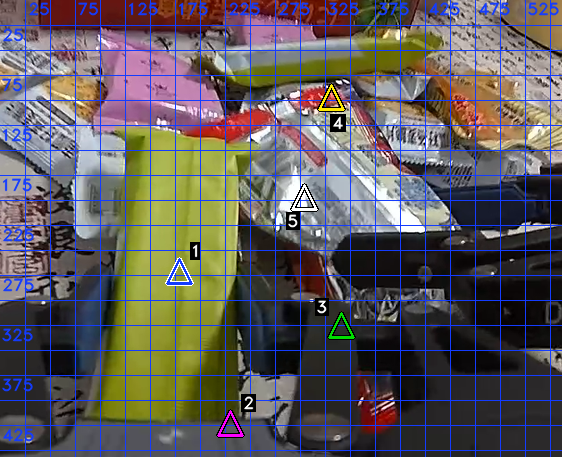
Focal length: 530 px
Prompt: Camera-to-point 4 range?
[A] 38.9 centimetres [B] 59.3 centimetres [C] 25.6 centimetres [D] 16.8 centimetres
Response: C

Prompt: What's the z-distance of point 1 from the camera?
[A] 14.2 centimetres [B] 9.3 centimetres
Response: A

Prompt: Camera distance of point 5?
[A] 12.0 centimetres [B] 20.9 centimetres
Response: B

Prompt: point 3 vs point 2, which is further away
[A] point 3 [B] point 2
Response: A

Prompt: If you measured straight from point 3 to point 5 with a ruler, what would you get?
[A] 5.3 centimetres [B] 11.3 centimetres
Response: B

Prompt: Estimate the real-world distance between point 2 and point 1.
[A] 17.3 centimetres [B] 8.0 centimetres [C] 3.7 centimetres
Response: B

